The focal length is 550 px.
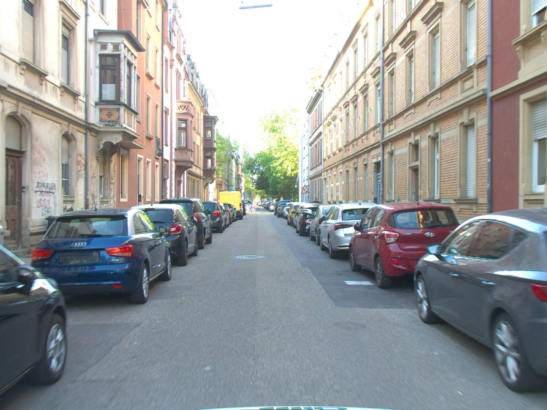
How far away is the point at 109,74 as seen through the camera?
72.7 feet

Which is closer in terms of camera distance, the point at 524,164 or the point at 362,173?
the point at 524,164

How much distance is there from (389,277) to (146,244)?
14.1 feet

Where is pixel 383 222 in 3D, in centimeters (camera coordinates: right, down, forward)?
(206, 32, 1030)

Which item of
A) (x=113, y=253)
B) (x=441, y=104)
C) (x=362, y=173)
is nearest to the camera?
(x=113, y=253)

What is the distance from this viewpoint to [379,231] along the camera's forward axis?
34.2 ft

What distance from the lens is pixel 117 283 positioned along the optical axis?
7.91 metres

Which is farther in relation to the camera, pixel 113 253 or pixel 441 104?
pixel 441 104

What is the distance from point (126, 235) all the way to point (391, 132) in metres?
18.4

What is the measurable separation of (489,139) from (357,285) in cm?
638

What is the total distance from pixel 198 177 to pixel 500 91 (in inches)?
1791

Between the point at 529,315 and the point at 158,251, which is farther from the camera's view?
the point at 158,251

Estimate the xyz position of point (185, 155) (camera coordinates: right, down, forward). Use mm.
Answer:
(-6458, -3443, 40543)

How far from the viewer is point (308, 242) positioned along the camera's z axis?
2125 cm

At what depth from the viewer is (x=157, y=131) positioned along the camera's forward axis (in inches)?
1332

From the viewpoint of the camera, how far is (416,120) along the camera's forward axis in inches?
814

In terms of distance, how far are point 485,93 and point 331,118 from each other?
29.0 m

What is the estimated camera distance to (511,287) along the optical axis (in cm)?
470

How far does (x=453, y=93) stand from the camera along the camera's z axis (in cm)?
1683

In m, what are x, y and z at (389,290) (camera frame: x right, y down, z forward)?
(2.04, 1.44, 9.70)

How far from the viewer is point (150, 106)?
31245 mm

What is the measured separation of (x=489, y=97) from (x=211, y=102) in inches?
2367

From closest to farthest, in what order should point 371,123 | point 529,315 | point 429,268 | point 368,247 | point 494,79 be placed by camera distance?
point 529,315, point 429,268, point 368,247, point 494,79, point 371,123
